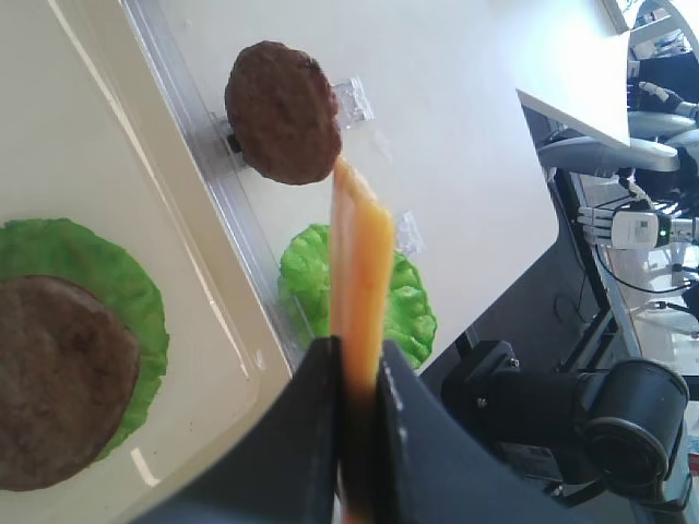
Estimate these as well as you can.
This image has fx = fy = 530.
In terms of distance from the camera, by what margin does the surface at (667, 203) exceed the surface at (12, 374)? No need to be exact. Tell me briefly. 1.02 m.
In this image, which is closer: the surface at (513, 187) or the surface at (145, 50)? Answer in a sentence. The surface at (145, 50) is nearer.
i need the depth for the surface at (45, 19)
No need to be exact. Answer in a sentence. It's 0.29 m away.
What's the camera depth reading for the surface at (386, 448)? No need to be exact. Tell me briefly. Close to 0.08 m.
